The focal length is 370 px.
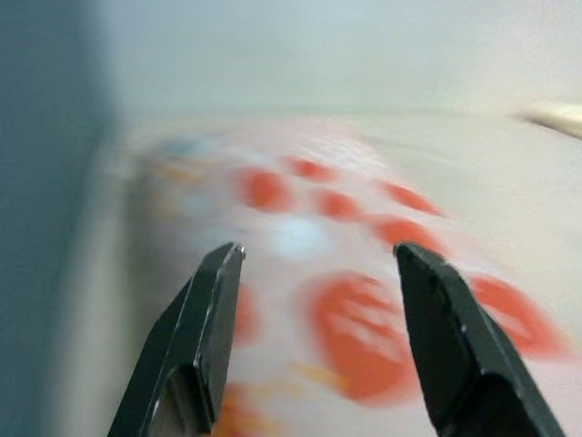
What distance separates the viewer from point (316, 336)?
9.72 inches

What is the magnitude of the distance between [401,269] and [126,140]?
757mm

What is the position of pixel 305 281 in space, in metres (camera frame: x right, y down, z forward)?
(0.009, 0.050, 0.285)

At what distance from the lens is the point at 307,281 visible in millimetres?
284

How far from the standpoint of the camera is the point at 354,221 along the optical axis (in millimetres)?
350

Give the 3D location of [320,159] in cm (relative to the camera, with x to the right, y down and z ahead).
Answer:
(3.3, -7.1, 46.2)

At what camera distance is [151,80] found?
0.803 metres

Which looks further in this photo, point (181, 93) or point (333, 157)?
point (181, 93)

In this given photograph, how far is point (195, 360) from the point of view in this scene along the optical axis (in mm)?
68

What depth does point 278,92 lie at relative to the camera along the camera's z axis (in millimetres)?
865

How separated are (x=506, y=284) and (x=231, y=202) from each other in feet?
0.873

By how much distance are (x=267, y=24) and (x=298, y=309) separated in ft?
2.370

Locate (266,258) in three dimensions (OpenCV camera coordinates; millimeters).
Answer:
(-22, 34, 309)

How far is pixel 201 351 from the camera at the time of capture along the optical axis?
7.0cm

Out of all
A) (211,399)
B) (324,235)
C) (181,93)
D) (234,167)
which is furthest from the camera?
(181,93)

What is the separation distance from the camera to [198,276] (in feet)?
0.283

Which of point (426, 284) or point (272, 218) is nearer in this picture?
point (426, 284)

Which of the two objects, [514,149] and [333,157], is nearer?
[333,157]

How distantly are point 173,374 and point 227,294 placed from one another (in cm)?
2.8

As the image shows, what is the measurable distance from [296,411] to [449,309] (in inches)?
6.52

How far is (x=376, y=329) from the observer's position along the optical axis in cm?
25.0

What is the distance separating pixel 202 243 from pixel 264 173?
12.6cm

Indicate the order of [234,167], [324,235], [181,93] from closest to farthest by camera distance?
[324,235]
[234,167]
[181,93]
